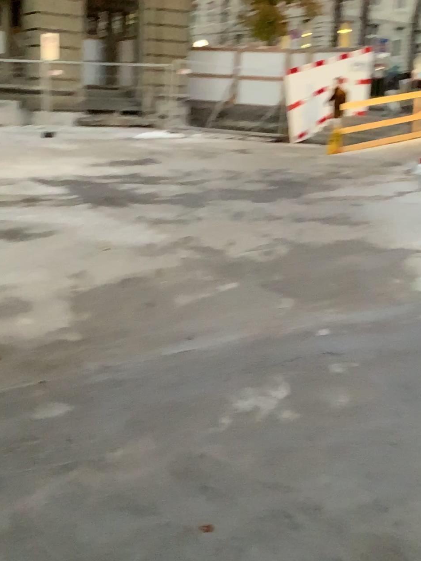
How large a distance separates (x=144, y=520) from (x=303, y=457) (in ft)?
2.58

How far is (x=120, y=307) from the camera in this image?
4.86 metres

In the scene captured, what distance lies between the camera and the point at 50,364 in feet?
12.7

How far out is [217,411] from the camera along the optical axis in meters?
3.36

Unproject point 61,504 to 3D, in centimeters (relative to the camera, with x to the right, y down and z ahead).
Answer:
(-55, 82, 256)

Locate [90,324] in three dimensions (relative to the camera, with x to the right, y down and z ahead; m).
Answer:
(-0.77, 0.29, 4.52)

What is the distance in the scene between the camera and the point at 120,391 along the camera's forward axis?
355cm

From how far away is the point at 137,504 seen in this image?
8.46 ft

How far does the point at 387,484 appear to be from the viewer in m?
2.76

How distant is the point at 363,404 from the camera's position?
136 inches

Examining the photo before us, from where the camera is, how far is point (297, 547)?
7.72ft

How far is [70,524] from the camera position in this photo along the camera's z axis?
2445mm

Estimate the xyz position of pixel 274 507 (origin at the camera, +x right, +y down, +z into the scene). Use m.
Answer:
(0.23, 0.83, 2.58)
